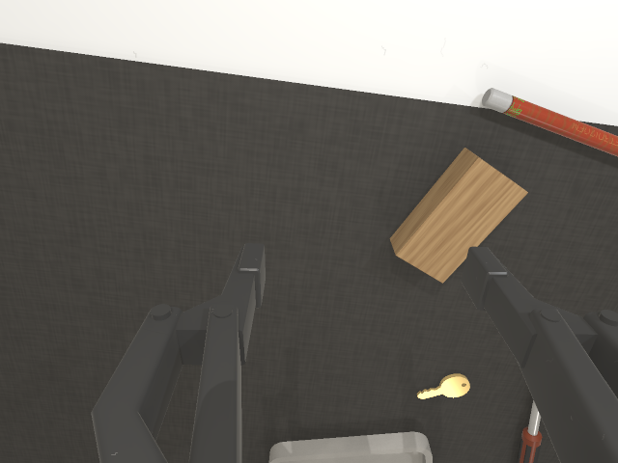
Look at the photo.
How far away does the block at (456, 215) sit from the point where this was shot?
Approximately 0.240 m
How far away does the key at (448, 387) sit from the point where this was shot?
Approximately 0.331 m
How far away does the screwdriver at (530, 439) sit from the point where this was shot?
Approximately 0.343 m
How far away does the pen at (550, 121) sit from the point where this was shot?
Approximately 0.227 m
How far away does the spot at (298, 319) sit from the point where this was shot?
Approximately 0.306 m
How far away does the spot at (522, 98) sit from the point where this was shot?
Approximately 0.234 m
